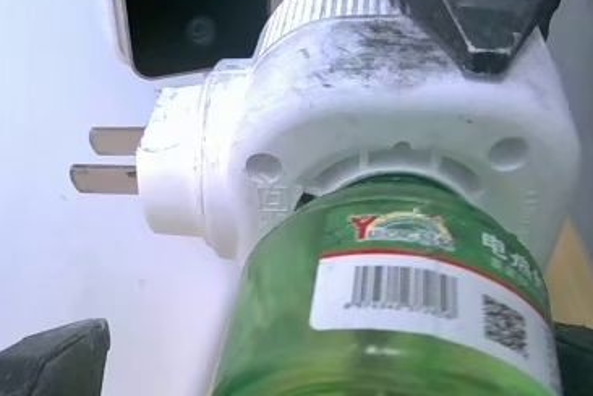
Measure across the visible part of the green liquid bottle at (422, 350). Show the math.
Physical size ≈ 3.9 cm
Endpoints: (222, 350), (554, 350)
Apparent size = 554 - 222 = 332 px
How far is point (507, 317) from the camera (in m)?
0.071
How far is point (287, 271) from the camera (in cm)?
7.7
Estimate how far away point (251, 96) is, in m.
0.098
